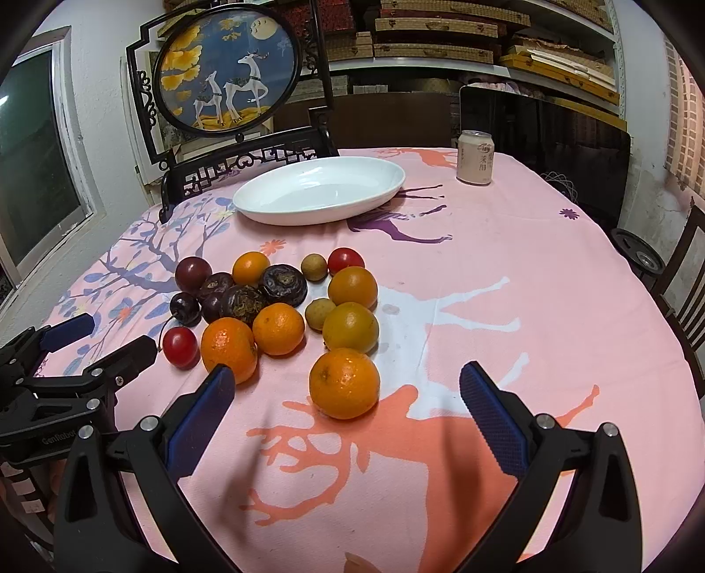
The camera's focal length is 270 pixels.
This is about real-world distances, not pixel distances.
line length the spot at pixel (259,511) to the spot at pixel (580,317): 279 millimetres
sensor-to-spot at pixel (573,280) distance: 207 millimetres
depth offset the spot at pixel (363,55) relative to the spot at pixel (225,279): 613 millimetres
